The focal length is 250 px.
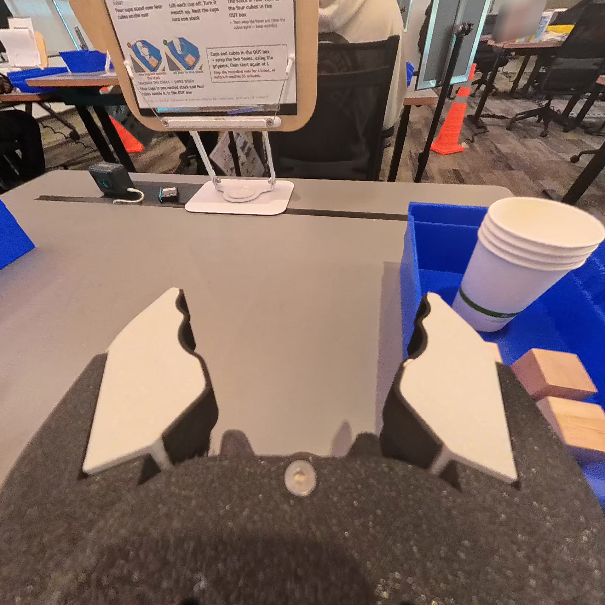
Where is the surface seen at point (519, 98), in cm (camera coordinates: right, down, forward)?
(358.8, -337.9, 420.4)

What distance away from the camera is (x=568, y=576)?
4.1cm

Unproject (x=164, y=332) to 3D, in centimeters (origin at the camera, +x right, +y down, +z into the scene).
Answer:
(-4.9, 1.1, 9.0)

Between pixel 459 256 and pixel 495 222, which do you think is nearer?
pixel 495 222

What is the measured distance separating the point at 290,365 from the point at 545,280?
0.27m

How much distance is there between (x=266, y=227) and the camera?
19.65 inches

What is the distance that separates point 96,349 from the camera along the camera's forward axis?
319mm

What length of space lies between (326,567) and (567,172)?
3574mm

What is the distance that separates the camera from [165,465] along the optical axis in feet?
0.20

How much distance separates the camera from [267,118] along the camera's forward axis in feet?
1.41

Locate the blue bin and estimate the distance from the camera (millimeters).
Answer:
(435, 249), 370 millimeters

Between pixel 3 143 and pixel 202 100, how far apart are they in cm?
245.1

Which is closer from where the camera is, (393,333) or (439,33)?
(393,333)

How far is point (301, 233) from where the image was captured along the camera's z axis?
1.583 feet

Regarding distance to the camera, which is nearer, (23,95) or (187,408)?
(187,408)

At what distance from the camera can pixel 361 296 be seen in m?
0.37

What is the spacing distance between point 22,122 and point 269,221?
262.0cm

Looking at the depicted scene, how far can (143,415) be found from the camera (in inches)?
2.50
